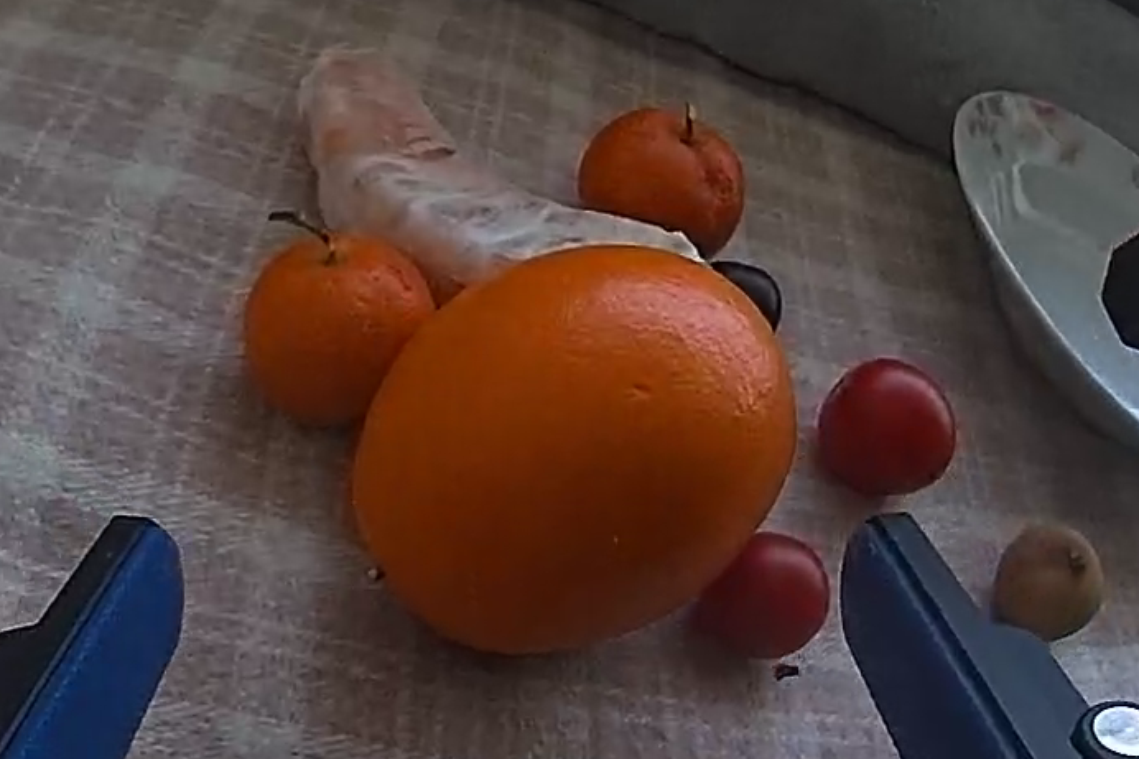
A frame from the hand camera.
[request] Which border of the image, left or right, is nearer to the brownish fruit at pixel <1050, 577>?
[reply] right
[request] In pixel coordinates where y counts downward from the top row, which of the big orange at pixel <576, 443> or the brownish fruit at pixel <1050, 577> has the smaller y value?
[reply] the big orange
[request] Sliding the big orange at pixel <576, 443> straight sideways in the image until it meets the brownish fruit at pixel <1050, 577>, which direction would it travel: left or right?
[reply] right
